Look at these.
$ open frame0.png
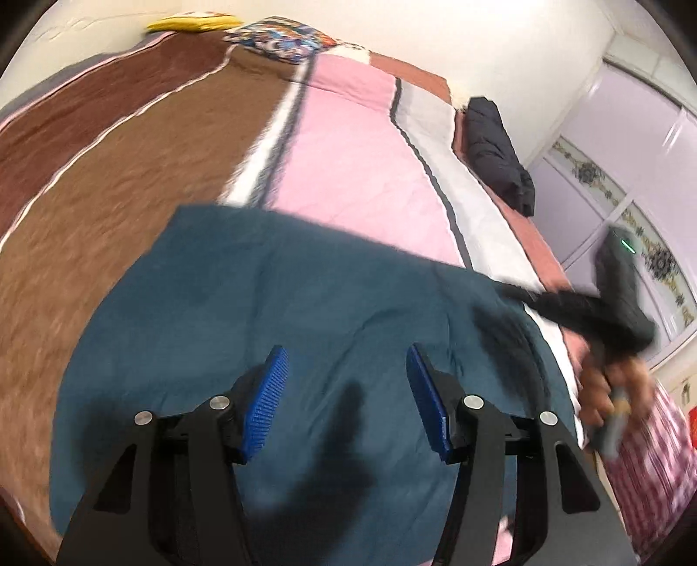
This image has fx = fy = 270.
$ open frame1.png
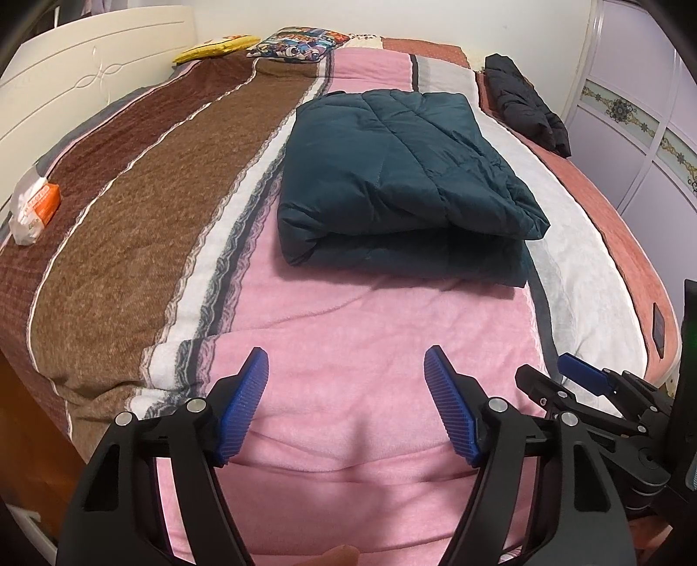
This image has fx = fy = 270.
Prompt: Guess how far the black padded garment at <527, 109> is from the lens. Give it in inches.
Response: About 29 inches

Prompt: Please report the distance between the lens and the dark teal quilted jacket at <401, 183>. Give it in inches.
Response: About 8 inches

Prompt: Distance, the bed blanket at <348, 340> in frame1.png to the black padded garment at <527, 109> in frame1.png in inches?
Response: About 47 inches

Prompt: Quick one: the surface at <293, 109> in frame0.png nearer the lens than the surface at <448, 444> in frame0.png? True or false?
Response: False

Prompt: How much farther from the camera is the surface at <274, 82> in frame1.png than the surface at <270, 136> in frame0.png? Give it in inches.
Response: 15 inches

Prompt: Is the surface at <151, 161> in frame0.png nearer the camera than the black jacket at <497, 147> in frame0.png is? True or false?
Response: True

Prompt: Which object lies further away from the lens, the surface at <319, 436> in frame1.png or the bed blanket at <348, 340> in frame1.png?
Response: The bed blanket at <348, 340> in frame1.png

